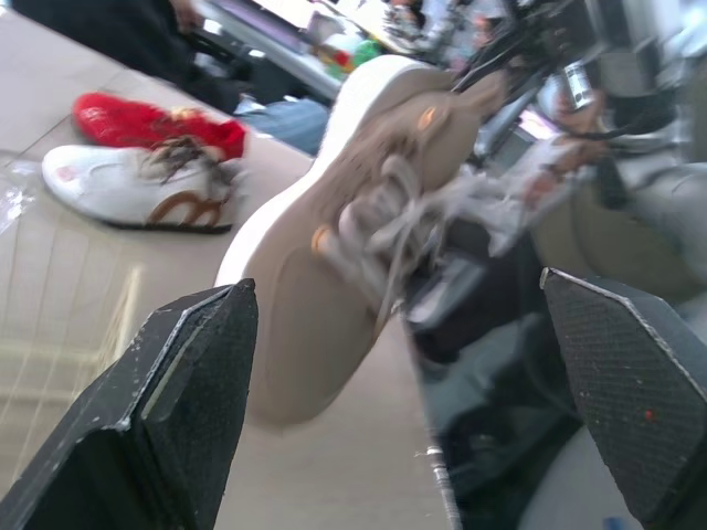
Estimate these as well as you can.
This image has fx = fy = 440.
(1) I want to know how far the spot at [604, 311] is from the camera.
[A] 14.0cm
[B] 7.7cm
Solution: [B] 7.7cm
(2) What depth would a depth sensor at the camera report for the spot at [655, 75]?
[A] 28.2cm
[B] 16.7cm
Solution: [A] 28.2cm
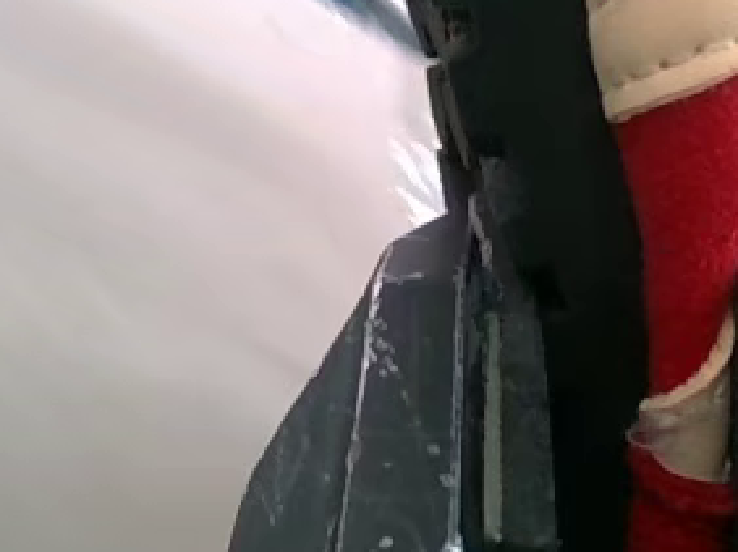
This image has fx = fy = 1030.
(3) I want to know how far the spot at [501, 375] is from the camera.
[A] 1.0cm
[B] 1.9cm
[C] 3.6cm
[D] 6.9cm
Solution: [D] 6.9cm
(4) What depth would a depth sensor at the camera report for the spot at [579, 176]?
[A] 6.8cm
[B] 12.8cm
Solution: [A] 6.8cm
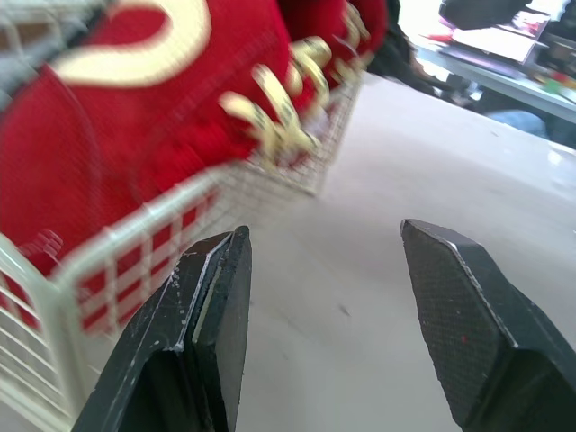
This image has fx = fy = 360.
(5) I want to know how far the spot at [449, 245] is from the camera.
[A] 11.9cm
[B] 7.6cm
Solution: [B] 7.6cm
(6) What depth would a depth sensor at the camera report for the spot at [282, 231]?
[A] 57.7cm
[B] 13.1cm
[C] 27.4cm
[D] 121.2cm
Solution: [C] 27.4cm
